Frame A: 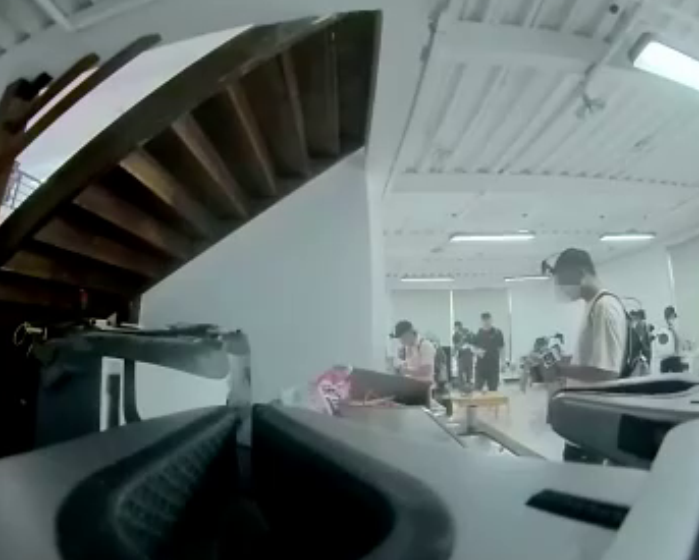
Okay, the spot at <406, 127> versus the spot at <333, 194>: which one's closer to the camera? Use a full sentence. Looking at the spot at <406, 127> and the spot at <333, 194>, what sits nearer the lens is the spot at <406, 127>.
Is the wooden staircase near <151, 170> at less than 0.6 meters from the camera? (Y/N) N
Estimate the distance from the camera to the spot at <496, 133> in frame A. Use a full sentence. The spot at <496, 133> in frame A appears at a camera distance of 2.59 meters.
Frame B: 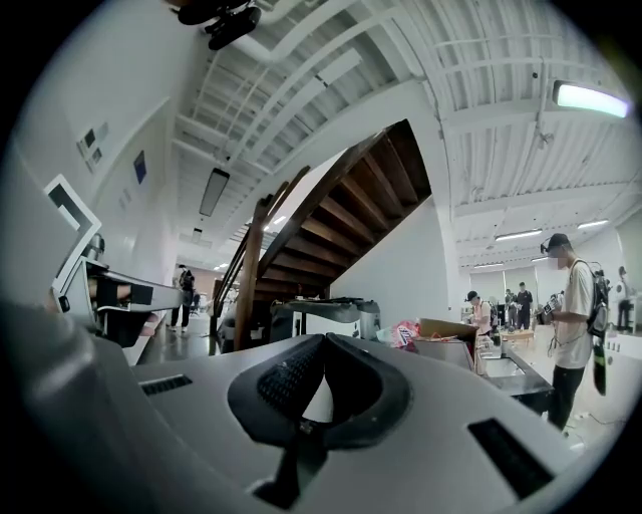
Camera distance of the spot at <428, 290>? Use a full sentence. The z-distance from the camera to the spot at <428, 290> is 1.72 meters.
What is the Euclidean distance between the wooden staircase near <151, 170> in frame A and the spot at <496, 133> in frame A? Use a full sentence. Going straight from the wooden staircase near <151, 170> in frame A to the spot at <496, 133> in frame A covers 2.76 meters.
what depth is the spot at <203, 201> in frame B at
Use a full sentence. Along the camera's viewing axis, the spot at <203, 201> in frame B is 1.83 meters out.
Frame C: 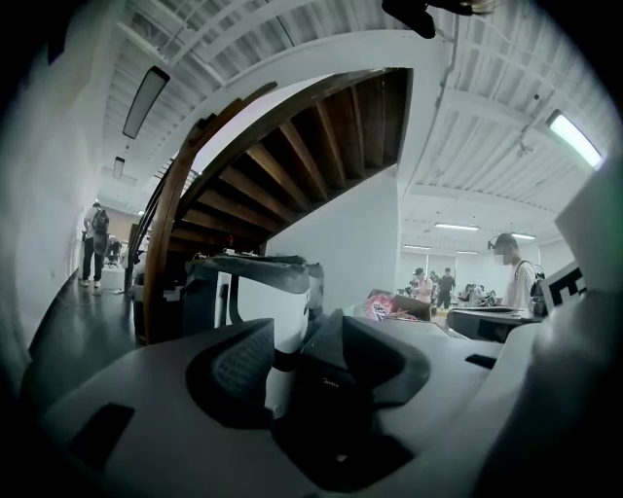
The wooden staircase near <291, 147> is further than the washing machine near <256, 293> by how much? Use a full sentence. Behind the washing machine near <256, 293>, at a greater camera distance, sits the wooden staircase near <291, 147>, by 0.43 meters.
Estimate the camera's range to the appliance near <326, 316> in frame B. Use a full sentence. The appliance near <326, 316> in frame B sits 1.01 meters from the camera.
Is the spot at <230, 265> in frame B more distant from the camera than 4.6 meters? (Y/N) N
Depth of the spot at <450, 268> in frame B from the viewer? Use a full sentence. The spot at <450, 268> in frame B sits 1.78 meters from the camera.
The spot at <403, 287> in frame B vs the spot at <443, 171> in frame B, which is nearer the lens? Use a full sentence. Of the two, the spot at <403, 287> in frame B and the spot at <443, 171> in frame B, the one nearest the camera is the spot at <443, 171> in frame B.
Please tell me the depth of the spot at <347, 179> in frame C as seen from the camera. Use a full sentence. In camera coordinates, the spot at <347, 179> in frame C has a depth of 1.92 meters.
